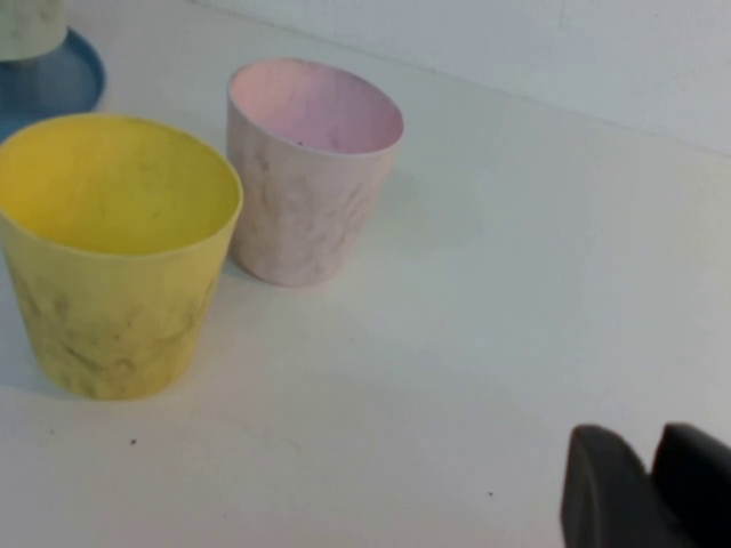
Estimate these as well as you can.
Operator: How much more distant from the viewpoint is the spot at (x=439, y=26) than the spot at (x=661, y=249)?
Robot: 0.090 m
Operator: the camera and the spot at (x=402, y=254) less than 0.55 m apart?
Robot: yes
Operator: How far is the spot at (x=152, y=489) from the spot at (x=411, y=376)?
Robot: 0.130 m
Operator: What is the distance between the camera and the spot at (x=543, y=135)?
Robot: 0.557 m
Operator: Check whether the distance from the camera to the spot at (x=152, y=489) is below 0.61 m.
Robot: yes
